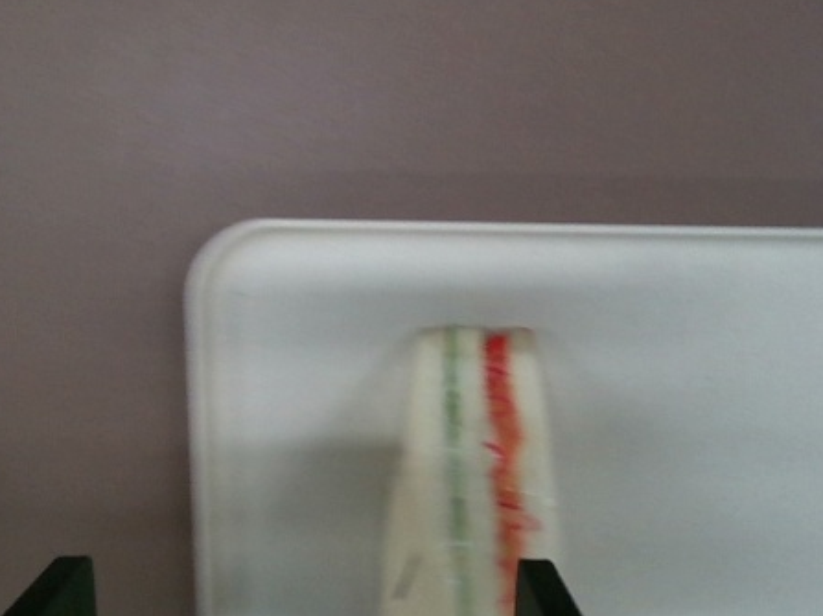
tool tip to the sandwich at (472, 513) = 11.7 cm.
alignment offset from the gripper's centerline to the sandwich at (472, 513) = Right 5.3 cm, down 3.0 cm.
